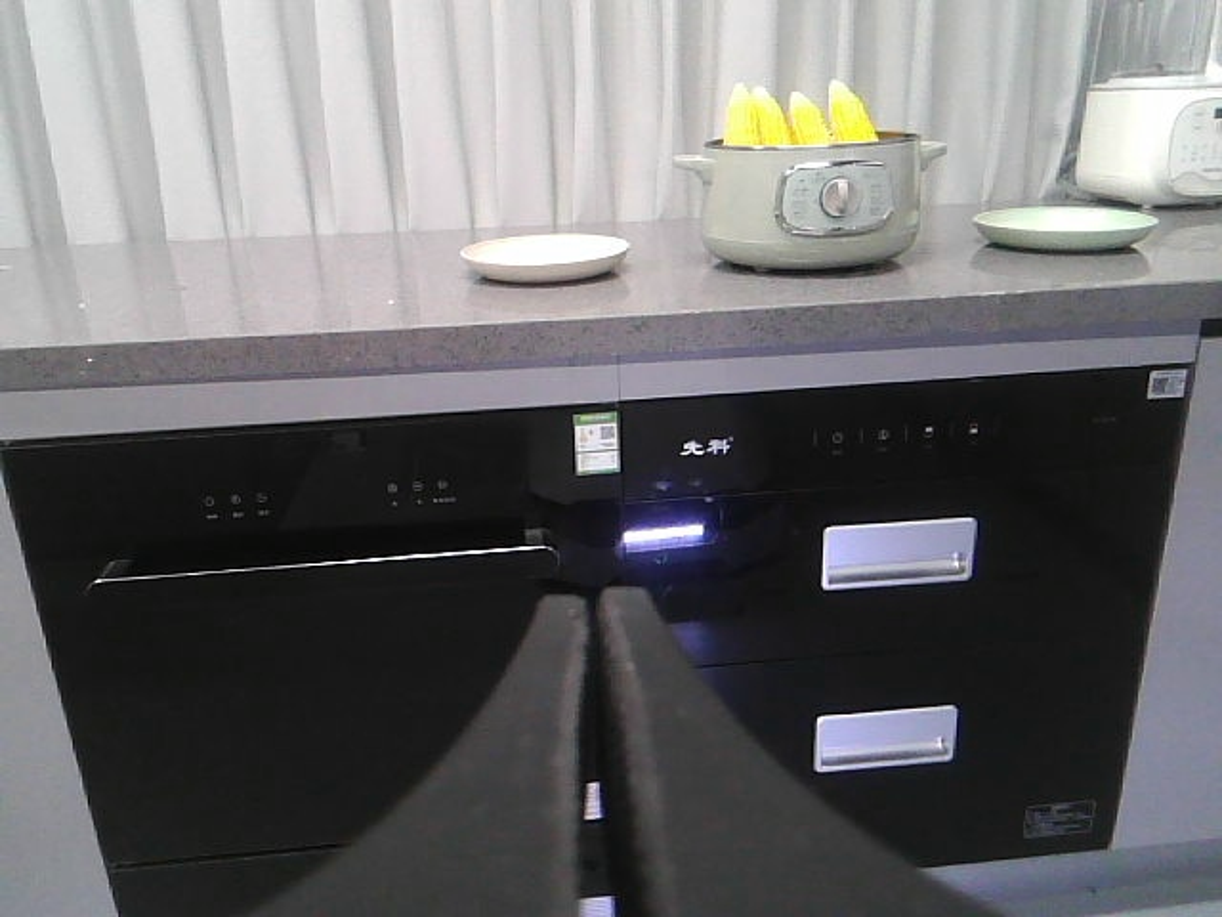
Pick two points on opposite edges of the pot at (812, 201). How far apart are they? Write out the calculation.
Real span ≈ 12.5 cm
Edges: (810, 145), (815, 267)
Apparent span = √((815 - 810)² + (267 - 145)²) = 122 px
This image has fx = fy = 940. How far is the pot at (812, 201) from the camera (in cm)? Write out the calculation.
Distance from the camera = focal length × real span / apparent span = 940 × 12.5 / 122 = 96.3 cm
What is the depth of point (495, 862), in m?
0.064
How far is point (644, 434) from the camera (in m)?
0.954
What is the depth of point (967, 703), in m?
1.099
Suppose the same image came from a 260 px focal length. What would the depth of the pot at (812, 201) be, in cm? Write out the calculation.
Distance from the camera = focal length × real span / apparent span = 260 × 12.5 / 122 = 26.6 cm
